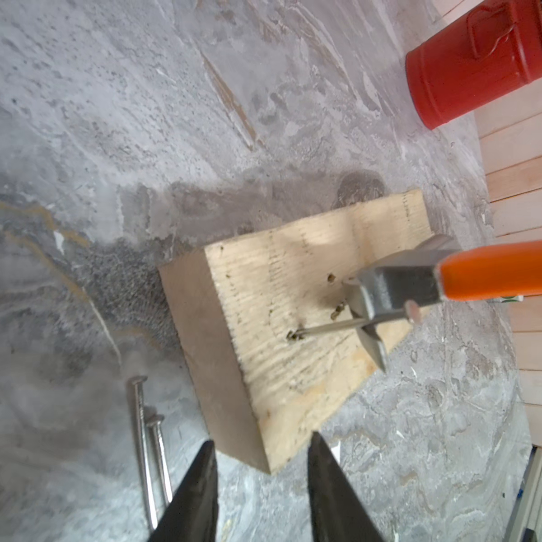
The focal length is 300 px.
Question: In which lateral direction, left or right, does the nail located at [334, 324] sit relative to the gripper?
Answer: right

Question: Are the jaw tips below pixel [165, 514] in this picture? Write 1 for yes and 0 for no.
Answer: 0

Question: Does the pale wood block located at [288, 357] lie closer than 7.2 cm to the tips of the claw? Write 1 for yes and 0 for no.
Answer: 1

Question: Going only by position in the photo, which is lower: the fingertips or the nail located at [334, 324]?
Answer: the fingertips

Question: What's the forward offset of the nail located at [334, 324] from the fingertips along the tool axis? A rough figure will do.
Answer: about 4 cm

